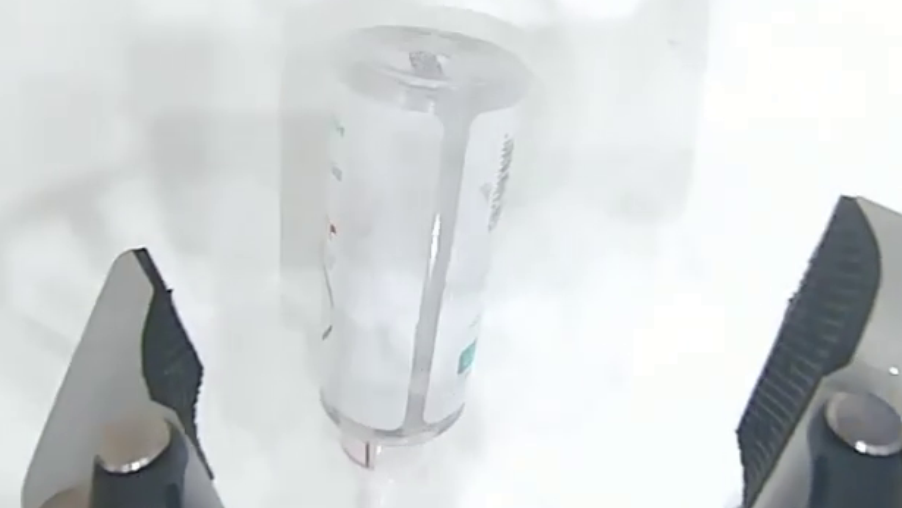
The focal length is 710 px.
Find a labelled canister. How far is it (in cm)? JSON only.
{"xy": [423, 131], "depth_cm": 14.5}
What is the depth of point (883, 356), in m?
0.083
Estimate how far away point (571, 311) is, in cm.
20.0
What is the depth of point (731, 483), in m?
0.235
